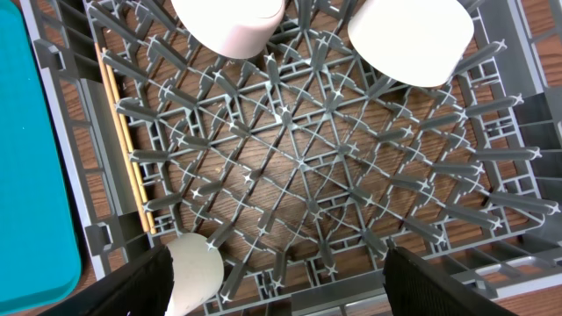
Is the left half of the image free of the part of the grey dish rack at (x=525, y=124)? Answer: Yes.
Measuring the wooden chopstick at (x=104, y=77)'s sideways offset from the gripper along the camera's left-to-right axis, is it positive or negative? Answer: Negative.
